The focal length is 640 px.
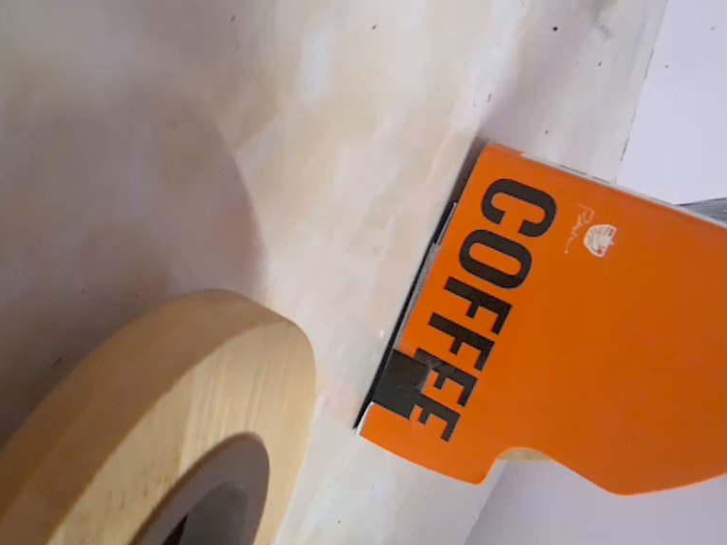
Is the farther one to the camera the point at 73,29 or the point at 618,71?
the point at 618,71

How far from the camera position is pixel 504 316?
9.56 inches

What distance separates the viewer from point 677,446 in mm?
229

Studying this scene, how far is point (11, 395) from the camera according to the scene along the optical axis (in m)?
0.09

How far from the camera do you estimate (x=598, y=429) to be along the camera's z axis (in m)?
0.24

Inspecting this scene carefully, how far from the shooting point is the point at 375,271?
0.21 metres

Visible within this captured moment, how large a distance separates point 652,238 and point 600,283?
1.8 centimetres

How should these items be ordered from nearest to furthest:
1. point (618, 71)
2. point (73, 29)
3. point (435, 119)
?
point (73, 29) < point (435, 119) < point (618, 71)

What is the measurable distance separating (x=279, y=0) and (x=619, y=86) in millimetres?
390

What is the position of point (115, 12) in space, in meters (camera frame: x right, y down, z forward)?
(-0.033, -0.033, 0.081)

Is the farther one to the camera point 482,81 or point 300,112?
point 482,81

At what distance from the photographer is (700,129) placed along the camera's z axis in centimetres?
63.2

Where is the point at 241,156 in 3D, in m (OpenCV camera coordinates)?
(-0.023, -0.021, 0.122)

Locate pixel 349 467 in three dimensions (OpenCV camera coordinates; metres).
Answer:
(-0.008, 0.074, 0.278)

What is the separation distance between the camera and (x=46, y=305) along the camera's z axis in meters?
0.09

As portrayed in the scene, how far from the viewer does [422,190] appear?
0.22 m

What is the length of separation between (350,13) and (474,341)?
0.447 ft

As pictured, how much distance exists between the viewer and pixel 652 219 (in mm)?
229

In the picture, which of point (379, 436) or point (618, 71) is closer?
point (379, 436)

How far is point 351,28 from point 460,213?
0.11m

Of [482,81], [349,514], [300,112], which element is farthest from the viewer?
[349,514]

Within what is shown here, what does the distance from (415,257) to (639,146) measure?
0.49m

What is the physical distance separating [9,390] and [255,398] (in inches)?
1.59
